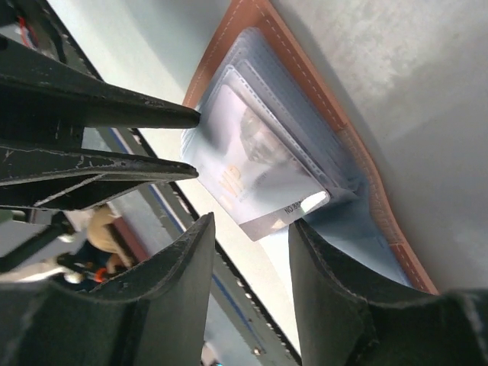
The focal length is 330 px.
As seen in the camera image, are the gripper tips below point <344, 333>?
No
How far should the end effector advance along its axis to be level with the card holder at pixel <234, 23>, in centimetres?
About 4.2 cm
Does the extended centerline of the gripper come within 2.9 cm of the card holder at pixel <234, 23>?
No
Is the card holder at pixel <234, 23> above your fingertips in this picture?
Yes
